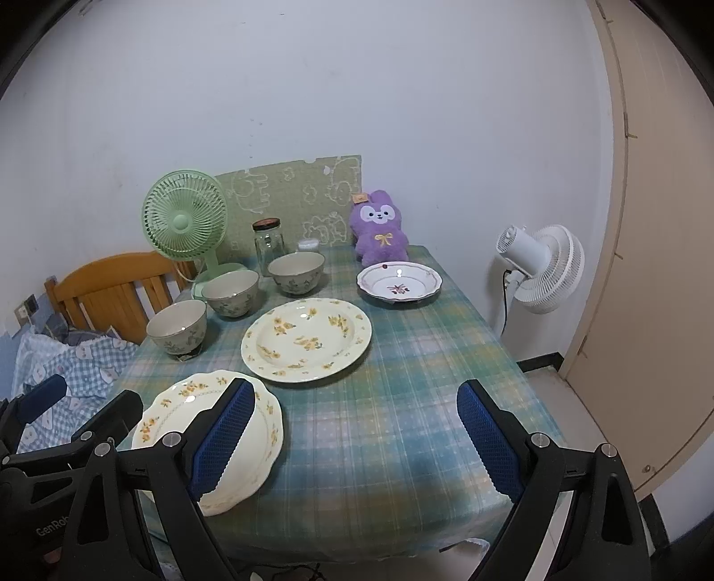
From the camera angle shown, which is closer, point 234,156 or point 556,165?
point 234,156

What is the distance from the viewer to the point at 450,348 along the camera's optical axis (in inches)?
16.34

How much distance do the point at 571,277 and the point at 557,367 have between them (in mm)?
908

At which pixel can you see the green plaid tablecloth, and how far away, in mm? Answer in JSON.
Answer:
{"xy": [379, 428], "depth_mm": 305}

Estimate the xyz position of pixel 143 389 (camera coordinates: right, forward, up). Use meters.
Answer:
(-0.366, 0.357, -0.144)

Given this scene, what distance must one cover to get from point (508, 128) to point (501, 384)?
77.9 centimetres

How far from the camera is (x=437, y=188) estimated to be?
2.413ft

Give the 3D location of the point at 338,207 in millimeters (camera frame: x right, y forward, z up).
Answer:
(-49, 748, 279)

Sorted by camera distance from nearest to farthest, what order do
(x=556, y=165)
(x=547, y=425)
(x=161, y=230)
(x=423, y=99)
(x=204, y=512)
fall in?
(x=204, y=512) < (x=547, y=425) < (x=161, y=230) < (x=423, y=99) < (x=556, y=165)

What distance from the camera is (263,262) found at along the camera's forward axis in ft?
2.18

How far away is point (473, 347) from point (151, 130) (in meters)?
1.01

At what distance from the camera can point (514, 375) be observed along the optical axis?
347mm

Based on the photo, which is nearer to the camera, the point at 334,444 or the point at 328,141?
the point at 334,444

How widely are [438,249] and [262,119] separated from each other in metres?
0.66

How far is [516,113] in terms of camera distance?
60.2 centimetres

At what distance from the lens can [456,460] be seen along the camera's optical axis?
10.03 inches

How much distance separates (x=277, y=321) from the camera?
0.47 m

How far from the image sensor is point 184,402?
0.32m
